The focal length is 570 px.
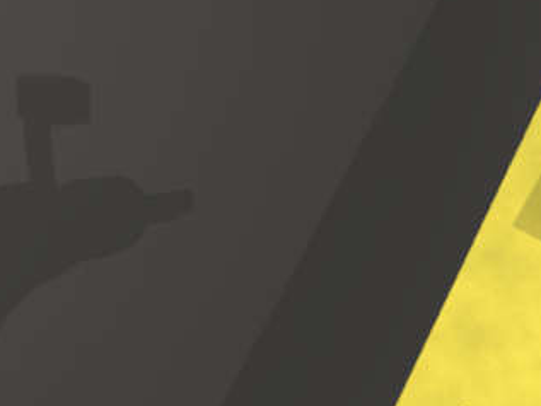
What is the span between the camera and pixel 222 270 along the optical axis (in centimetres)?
66.5

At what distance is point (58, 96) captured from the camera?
472mm

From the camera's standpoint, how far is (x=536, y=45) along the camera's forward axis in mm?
1111

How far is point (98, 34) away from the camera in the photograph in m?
0.477

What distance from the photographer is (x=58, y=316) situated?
538mm

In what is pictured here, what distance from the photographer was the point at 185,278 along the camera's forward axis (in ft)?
2.064

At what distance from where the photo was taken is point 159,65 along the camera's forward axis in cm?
52.3

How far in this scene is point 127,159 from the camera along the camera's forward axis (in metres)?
0.533
